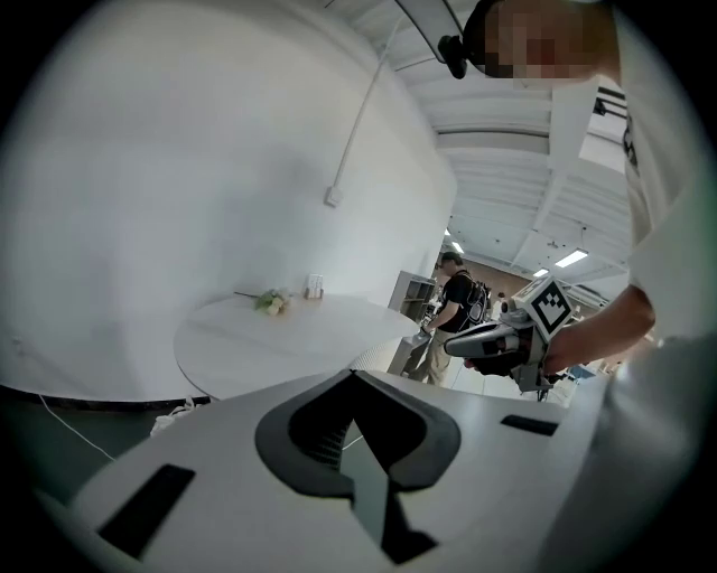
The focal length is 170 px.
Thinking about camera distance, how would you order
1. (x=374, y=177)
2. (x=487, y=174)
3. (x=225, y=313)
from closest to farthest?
(x=225, y=313), (x=374, y=177), (x=487, y=174)

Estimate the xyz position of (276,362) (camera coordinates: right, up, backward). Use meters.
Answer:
(-0.219, -0.201, -0.408)

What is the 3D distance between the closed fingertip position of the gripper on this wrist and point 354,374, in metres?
0.01

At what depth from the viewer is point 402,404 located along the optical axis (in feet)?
0.22

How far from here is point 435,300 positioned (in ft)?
14.24

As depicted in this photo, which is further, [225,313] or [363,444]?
[363,444]

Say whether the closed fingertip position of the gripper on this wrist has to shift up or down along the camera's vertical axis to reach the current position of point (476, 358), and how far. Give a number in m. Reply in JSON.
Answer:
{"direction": "down", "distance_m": 0.058}

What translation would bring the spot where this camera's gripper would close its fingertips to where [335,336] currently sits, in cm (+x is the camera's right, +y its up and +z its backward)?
(-9.5, -13.9, -53.5)

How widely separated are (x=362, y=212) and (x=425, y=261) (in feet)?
4.36

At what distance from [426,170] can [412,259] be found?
0.94 m

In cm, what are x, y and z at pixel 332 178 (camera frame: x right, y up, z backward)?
(-13.9, 59.9, -82.6)

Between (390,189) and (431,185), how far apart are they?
0.79 metres

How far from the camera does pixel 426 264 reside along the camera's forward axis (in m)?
2.15

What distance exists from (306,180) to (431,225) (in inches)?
64.93

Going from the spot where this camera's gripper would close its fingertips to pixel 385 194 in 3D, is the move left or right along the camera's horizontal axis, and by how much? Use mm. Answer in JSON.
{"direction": "right", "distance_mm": 203}

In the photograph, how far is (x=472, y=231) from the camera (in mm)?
4022

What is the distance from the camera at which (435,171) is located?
1563mm

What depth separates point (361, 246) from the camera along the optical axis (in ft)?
3.86

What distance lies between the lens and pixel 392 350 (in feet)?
3.37

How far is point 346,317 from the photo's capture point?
854mm

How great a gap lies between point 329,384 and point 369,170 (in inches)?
47.61

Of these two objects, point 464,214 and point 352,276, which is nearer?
point 352,276

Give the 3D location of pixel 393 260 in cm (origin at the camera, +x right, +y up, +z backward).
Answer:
(33.4, 25.4, -153.0)

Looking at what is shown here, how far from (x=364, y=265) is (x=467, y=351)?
1.09 m

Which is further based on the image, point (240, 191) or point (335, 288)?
point (335, 288)

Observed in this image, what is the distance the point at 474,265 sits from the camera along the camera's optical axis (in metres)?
5.25

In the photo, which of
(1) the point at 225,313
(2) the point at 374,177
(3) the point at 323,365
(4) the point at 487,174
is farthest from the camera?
(4) the point at 487,174
